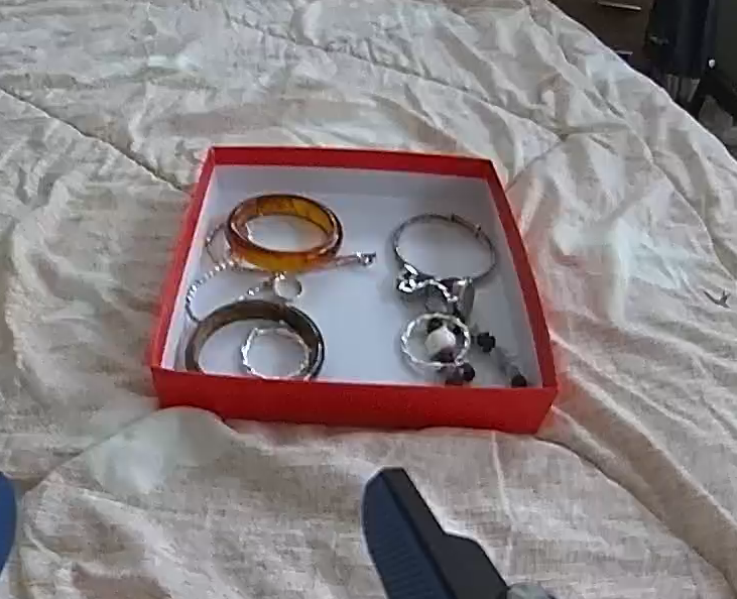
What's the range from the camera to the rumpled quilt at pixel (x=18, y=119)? 51.3 centimetres
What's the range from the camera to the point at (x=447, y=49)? 66.9 centimetres
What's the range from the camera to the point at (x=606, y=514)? 27.8 centimetres
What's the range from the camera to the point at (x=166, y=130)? 49.7 centimetres
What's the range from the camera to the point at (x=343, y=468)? 26.7 centimetres
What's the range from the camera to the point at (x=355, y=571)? 24.3 centimetres
